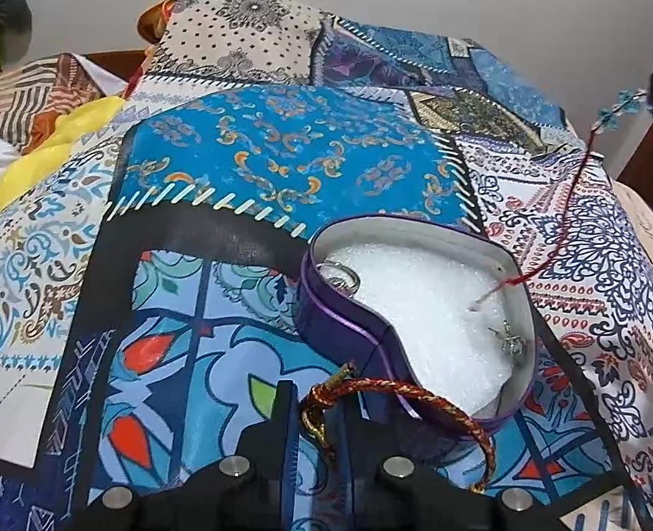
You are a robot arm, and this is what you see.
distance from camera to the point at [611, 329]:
5.6 inches.
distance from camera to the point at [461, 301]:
6.1 inches.
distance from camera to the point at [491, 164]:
11.2 inches.
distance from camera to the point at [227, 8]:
17.8 inches.
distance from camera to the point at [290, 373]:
5.3 inches.
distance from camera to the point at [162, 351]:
4.9 inches.
